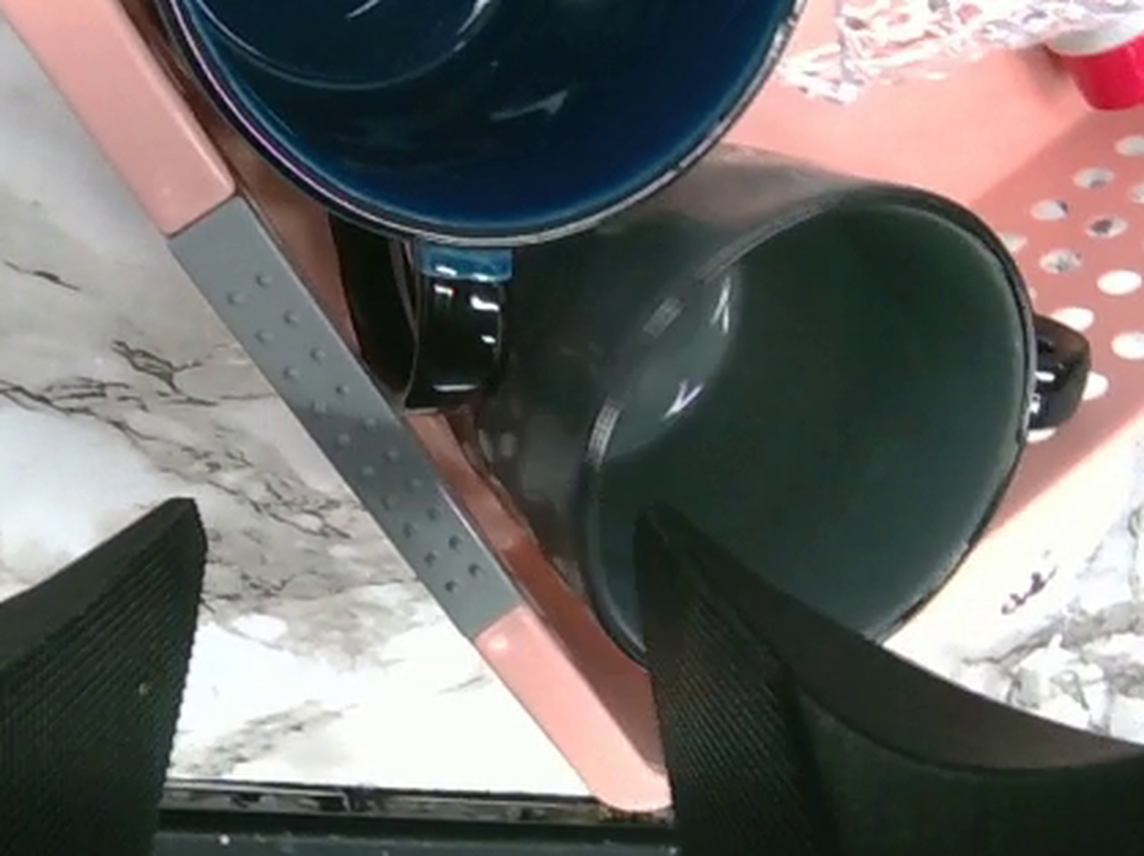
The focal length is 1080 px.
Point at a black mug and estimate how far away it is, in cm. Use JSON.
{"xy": [806, 359], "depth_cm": 22.5}
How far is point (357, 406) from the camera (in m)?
0.15
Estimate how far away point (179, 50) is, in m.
0.12
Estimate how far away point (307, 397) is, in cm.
14.4
